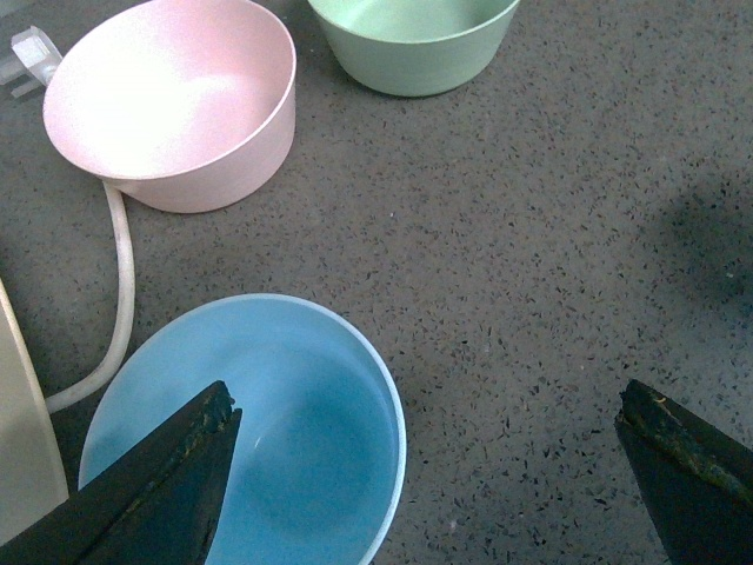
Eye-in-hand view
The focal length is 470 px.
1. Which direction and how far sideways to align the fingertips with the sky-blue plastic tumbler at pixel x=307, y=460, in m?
From here, 0.04 meters to the left.
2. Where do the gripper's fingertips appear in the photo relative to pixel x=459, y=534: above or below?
The gripper's fingertips appear above pixel x=459, y=534 in the photo.
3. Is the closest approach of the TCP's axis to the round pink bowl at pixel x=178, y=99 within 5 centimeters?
No
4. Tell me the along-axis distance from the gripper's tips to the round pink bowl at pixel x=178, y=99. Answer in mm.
Around 210 millimeters forward.
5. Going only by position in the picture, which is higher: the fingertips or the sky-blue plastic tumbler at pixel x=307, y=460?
The fingertips are higher in the picture.
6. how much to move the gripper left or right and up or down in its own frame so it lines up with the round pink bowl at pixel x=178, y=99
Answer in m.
Move 0.12 meters to the left and 0.03 meters up.
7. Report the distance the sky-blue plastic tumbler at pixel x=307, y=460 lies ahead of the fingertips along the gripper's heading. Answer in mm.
50 millimeters.
